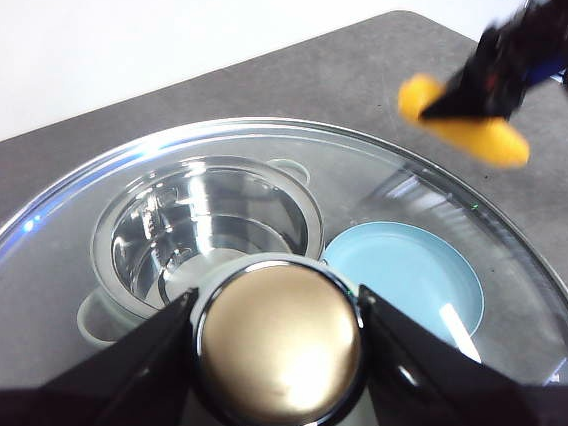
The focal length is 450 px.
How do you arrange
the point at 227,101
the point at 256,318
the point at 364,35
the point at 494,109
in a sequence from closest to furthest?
1. the point at 256,318
2. the point at 494,109
3. the point at 227,101
4. the point at 364,35

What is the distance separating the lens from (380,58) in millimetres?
999

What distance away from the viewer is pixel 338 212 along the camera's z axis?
1.997ft

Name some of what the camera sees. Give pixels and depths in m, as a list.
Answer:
- lid (280,342): 0.103 m

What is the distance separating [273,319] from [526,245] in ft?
0.502

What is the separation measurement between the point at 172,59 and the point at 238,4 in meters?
0.170

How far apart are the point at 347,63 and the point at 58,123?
0.591 meters

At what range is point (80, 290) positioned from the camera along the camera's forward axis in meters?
0.491

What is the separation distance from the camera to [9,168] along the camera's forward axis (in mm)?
727

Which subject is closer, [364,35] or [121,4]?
[121,4]

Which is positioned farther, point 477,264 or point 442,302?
point 477,264

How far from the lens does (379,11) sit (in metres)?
1.160

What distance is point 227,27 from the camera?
0.916 m

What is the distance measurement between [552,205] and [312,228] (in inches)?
17.94

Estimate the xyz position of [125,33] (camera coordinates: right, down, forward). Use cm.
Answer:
(-27.7, -31.4, 79.2)

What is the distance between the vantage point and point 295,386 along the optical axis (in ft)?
0.326

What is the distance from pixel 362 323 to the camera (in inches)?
4.50

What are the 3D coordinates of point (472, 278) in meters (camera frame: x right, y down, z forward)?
(0.238, 0.083, 0.581)
